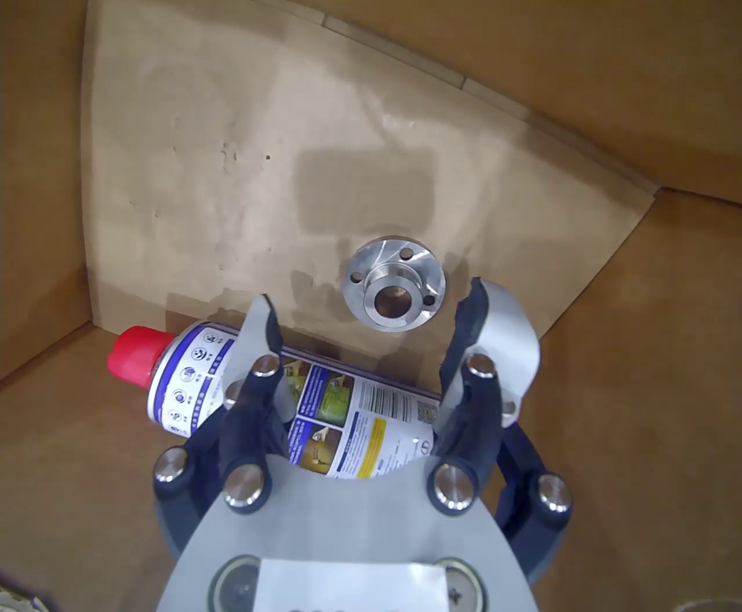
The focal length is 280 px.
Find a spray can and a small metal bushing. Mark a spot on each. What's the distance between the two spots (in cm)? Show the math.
Spray can: at (359, 423), depth ≈ 13.6 cm
Small metal bushing: at (392, 286), depth ≈ 14.6 cm
Offset across the image ≈ 7.1 cm
Depth offset = 14.6 - 13.6 = 1.0 cm
Straight-line distance = √(offset across the image² + depth offset²) = √(7.1² + 1.0²) = 7.2 cm
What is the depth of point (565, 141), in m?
0.118
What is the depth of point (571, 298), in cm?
15.1
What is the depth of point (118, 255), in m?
0.163
